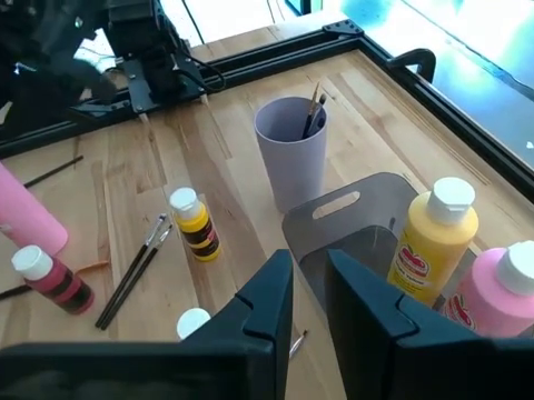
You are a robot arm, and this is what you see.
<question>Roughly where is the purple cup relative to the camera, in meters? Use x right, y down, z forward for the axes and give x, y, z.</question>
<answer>[0.013, -0.045, 0.352]</answer>
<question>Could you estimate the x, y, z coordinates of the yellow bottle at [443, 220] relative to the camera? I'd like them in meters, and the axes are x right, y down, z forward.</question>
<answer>[0.114, 0.014, 0.249]</answer>
